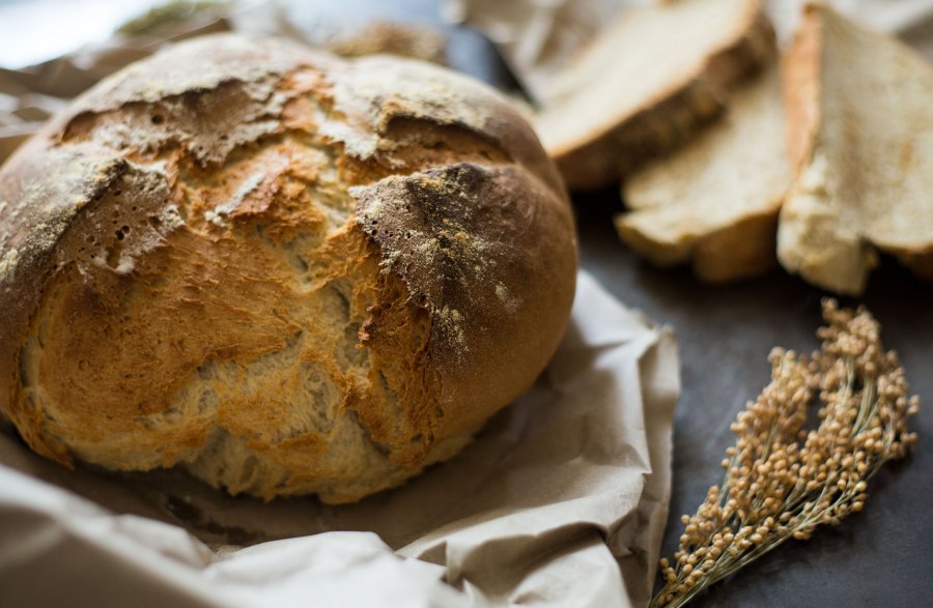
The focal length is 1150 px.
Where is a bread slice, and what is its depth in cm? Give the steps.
Pixel: (715, 192)
Edge pixels: (666, 264), (778, 69)
Span in the image = sqrt((778 - 666)**2 + (264 - 69)**2) = 225 px
True span ~ 9.0 cm
Depth = focal length * true span / span in the image = 1150 * 9.0 / 225 = 46.0 cm
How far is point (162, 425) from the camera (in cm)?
34.4
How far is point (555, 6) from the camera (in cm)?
54.5
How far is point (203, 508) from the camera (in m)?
0.366
